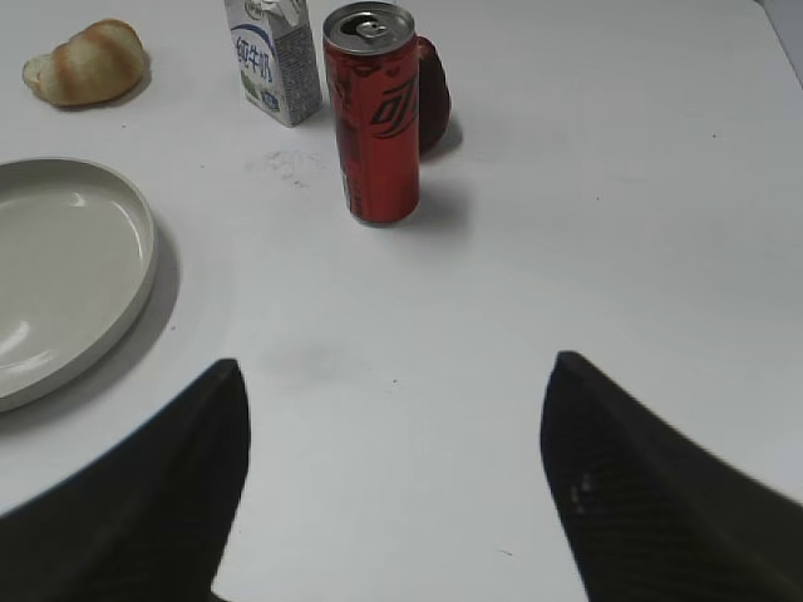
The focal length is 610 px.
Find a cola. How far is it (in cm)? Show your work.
Position in the image: (373, 113)
Opposite edges: (334, 112), (418, 112)
Apparent size = 418 - 334 = 84 px
True size: about 5.2 cm
Depth = focal length * true size / apparent size = 610 * 5.2 / 84 = 37.8 cm
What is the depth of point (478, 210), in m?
0.449
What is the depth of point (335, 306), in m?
0.400
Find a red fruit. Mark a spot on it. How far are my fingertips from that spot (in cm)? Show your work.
Where the fingertips would meet: pixel (398, 407), depth: about 12.1 cm
Red fruit: pixel (429, 94), depth: about 45.0 cm
Ahead = object depth - fingertip depth = 45.0 - 12.1 = 32.9 cm
Right of the fingertips: about 2.0 cm
Down from the fingertips: about -15.9 cm
Distance = sqrt(ahead^2 + right^2 + down^2) = sqrt(32.9^2 + 2.0^2 + (-15.9)^2) = 36.6 cm
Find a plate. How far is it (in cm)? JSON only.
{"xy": [75, 269], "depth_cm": 42.0}
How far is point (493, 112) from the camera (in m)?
0.516
